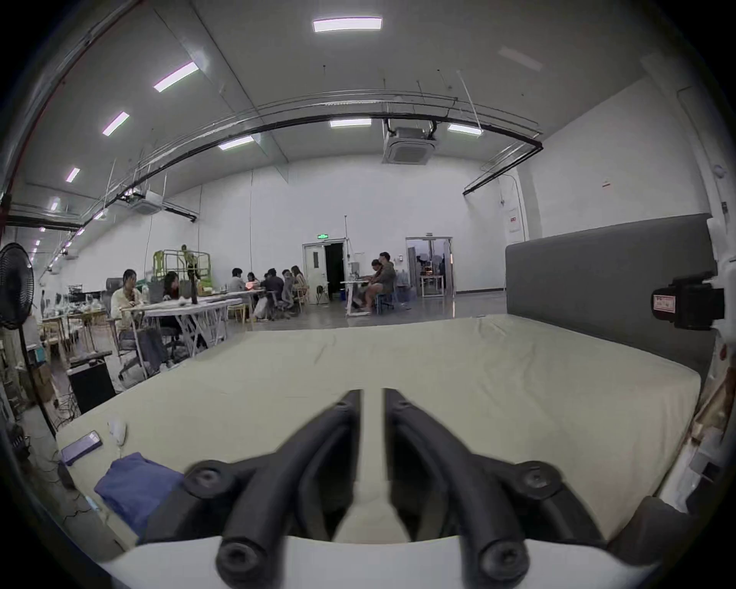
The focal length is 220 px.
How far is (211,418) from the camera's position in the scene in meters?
0.417

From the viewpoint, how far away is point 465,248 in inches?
287.19

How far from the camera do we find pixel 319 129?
5.113 metres

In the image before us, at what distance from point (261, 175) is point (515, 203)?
940.7 cm

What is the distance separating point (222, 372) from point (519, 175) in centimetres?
919.9

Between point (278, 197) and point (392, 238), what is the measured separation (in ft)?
14.086

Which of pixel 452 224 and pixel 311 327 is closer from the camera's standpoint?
pixel 311 327

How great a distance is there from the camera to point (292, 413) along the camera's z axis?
49.0 cm

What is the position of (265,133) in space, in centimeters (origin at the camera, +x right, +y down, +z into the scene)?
(-289.9, -457.1, 460.9)

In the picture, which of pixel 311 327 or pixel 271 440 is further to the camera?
pixel 311 327

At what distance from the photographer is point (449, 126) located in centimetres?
496.0

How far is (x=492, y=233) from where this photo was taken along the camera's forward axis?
23.854 ft

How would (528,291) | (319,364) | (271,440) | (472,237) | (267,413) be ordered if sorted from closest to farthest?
(271,440)
(267,413)
(319,364)
(528,291)
(472,237)

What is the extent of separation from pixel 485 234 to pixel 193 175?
37.017 ft

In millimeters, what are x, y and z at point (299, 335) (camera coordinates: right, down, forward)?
(-425, 249, 1302)

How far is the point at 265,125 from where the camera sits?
9.469 feet

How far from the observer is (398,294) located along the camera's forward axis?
6.264 m

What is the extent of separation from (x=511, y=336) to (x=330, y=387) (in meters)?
0.883

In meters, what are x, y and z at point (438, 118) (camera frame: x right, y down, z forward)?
(1.273, -3.225, 2.994)

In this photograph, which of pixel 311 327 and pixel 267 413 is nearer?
pixel 267 413

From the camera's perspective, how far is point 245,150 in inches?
209.61

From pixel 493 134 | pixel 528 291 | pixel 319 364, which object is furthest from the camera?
pixel 493 134

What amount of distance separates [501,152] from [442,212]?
3222 mm
